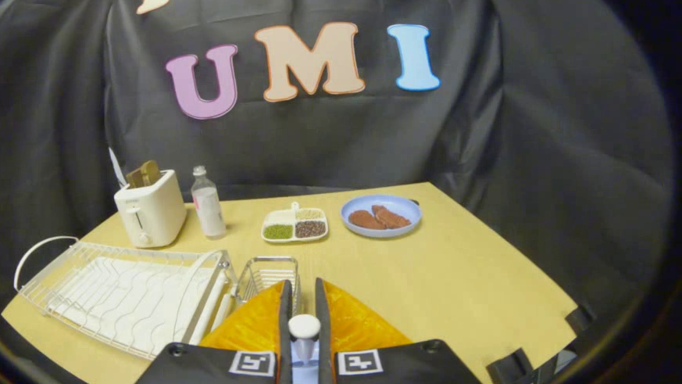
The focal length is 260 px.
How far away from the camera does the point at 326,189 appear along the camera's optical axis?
0.942 m

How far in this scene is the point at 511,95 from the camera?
79.5cm

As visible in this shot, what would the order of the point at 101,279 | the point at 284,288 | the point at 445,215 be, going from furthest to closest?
the point at 445,215
the point at 101,279
the point at 284,288

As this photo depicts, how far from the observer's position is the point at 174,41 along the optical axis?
65.1 centimetres

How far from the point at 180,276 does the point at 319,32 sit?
3.049 ft

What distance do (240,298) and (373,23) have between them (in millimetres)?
1023

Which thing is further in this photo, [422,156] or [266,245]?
[422,156]

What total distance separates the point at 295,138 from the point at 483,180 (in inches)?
31.12

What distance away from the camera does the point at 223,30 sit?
0.673 metres

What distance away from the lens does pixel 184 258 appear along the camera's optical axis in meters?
0.379

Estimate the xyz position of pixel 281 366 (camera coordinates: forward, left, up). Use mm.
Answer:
(65, 17, -68)

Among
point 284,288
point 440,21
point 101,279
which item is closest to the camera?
point 284,288

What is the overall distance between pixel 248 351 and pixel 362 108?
2.880ft

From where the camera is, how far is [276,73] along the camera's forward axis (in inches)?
30.20

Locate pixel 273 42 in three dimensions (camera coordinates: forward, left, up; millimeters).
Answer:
(723, 213, 595)

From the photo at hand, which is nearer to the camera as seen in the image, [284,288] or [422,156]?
[284,288]

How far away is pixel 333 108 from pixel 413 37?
1.514 feet

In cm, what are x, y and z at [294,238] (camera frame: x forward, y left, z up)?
(55.2, 10.2, -11.8)

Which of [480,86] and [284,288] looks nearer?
[284,288]

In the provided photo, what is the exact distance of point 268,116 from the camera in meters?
0.820

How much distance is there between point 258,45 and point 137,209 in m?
0.720

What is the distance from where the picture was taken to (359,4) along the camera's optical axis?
2.299 ft

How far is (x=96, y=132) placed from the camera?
0.664 meters
